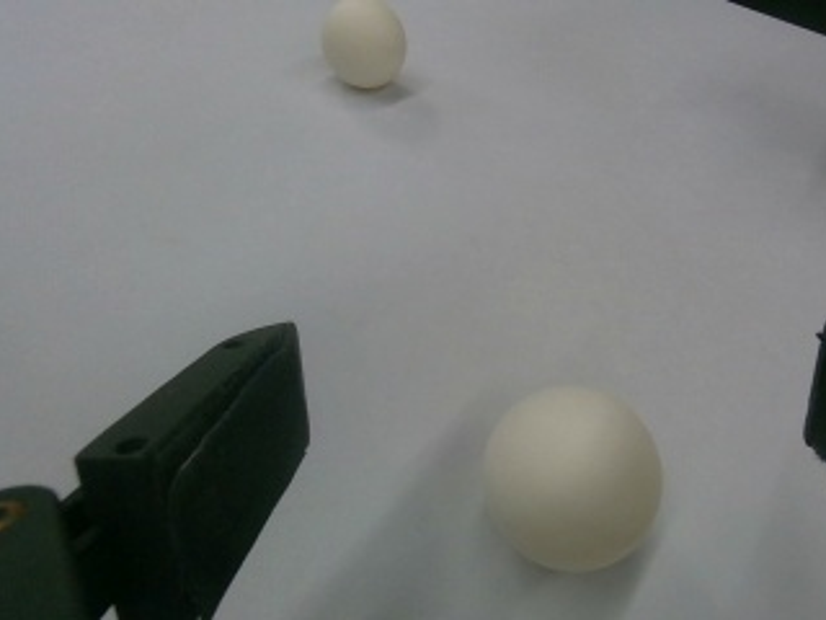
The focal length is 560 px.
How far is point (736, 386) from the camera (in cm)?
18.0
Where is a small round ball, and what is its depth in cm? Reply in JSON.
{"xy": [569, 476], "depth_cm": 11.0}
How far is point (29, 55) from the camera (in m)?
0.251
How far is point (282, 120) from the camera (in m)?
0.246
